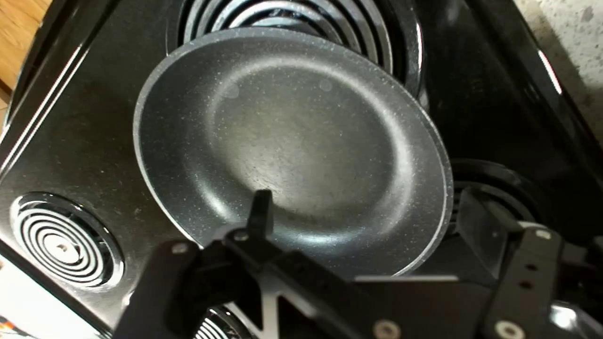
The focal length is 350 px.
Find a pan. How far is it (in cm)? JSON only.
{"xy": [271, 112], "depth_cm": 32.0}
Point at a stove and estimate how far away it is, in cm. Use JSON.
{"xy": [455, 46], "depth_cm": 26.9}
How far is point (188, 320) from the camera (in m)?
0.098
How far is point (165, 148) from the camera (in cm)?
32.1
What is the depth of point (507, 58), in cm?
26.3
